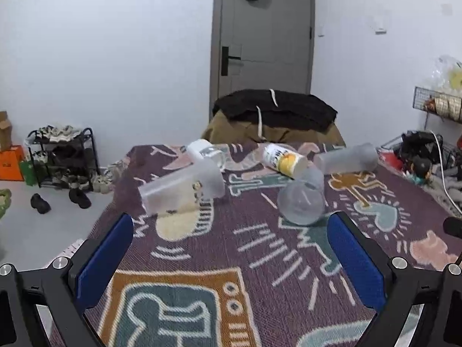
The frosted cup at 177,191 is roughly 3.1in across.
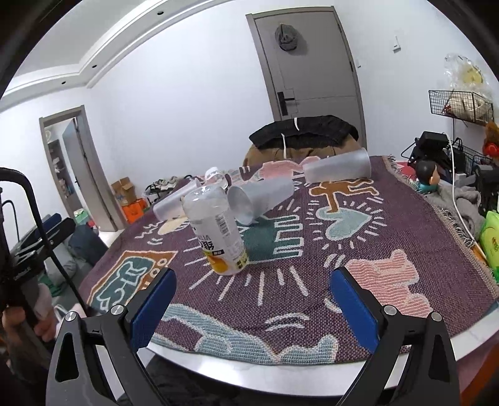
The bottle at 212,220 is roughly 2.2in across.
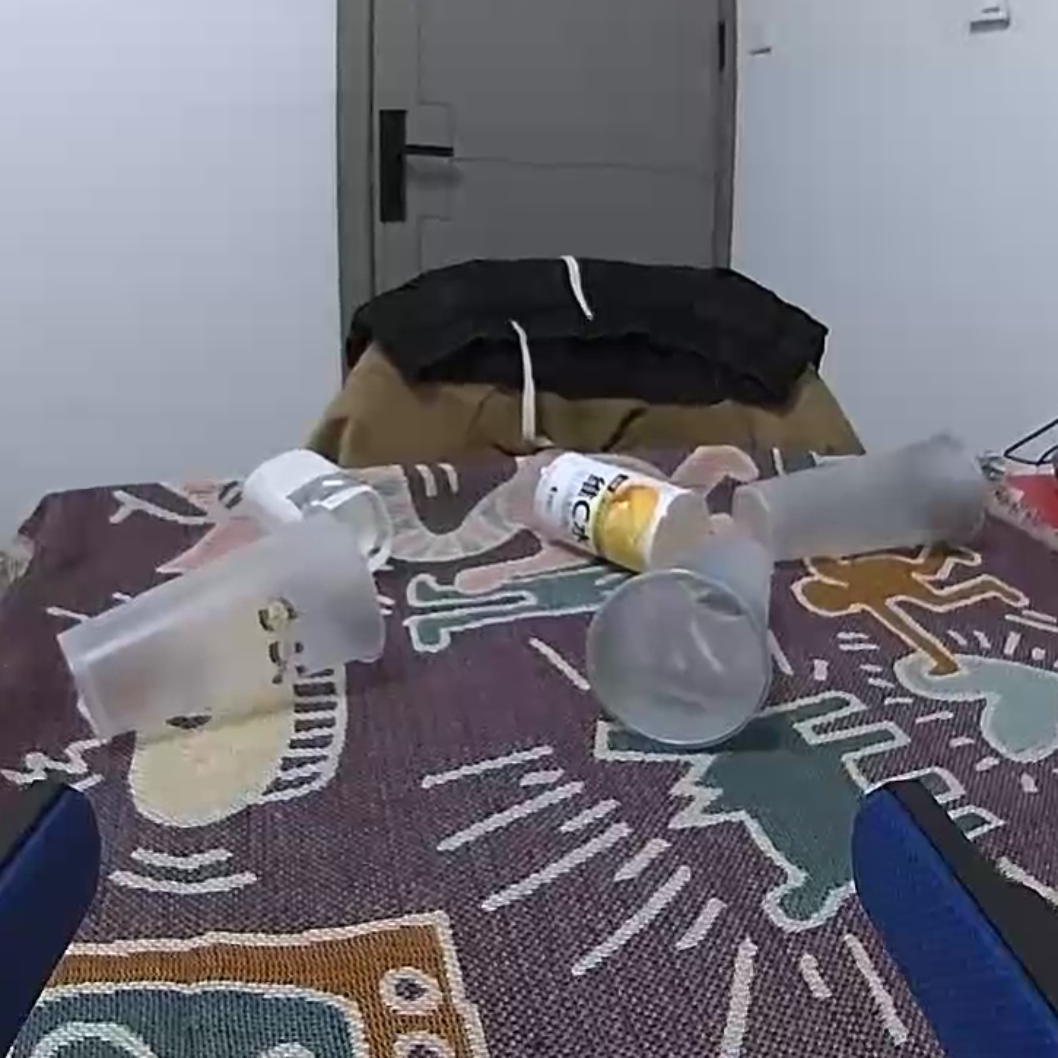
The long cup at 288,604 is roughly 2.9in across.
